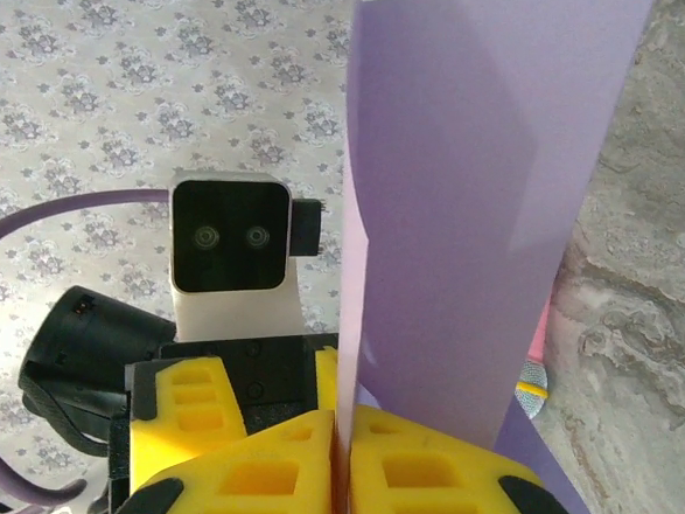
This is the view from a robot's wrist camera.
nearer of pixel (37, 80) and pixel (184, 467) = pixel (184, 467)
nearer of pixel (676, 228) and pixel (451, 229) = pixel (451, 229)
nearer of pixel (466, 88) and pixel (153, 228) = pixel (466, 88)
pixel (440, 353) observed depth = 0.10 m
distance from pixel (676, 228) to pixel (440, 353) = 0.28 m
